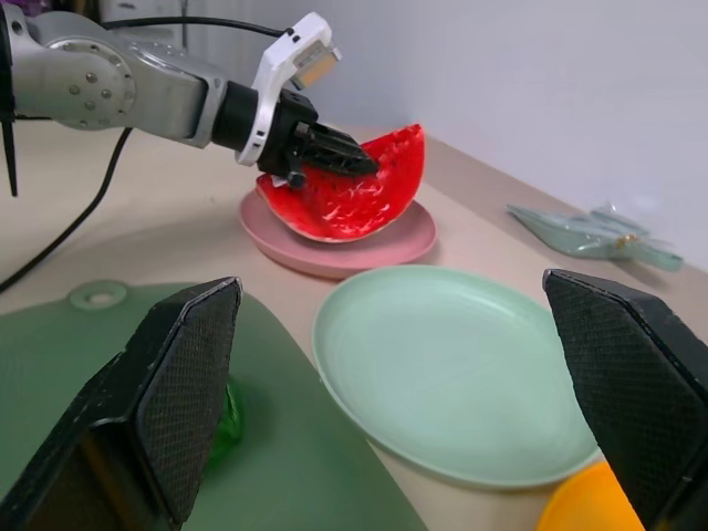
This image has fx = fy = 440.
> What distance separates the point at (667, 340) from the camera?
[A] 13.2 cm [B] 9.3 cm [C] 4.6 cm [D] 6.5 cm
[D]
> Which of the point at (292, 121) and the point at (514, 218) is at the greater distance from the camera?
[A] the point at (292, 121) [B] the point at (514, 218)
[B]
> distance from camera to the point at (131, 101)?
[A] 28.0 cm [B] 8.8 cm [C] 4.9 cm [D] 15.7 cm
[A]
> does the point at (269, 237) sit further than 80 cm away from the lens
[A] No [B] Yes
[A]
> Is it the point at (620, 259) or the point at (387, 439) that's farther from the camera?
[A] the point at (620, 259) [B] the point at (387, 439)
[A]
